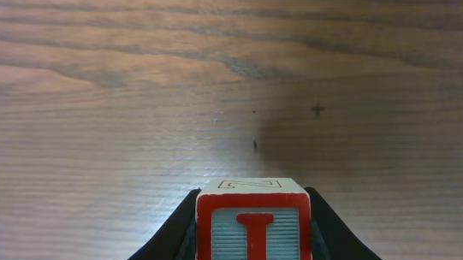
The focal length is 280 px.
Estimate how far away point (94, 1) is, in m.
0.17
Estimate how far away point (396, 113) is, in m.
0.14
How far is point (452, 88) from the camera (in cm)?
13.8
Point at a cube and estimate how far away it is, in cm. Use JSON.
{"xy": [252, 209], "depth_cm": 7.2}
